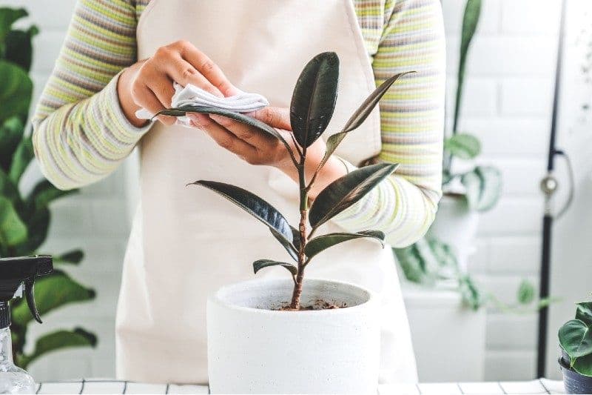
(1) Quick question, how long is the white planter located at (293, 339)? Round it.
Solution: 7 in, roughly.
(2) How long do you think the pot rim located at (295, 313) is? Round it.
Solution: It measures roughly 8 in.
